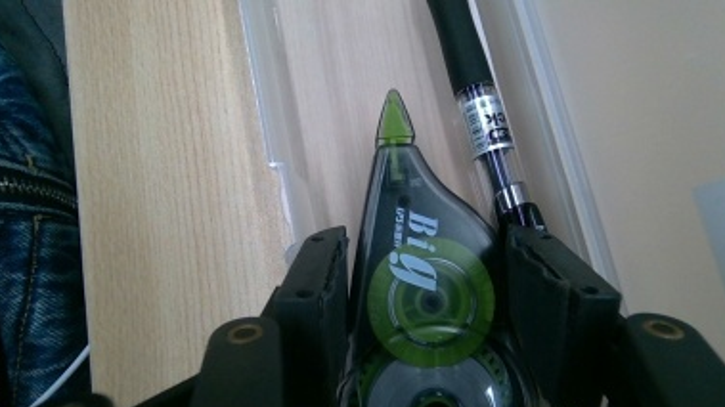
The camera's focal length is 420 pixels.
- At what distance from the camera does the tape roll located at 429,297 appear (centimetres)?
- Its depth is about 8.5cm.
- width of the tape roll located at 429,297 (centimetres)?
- Approximately 2.6cm.
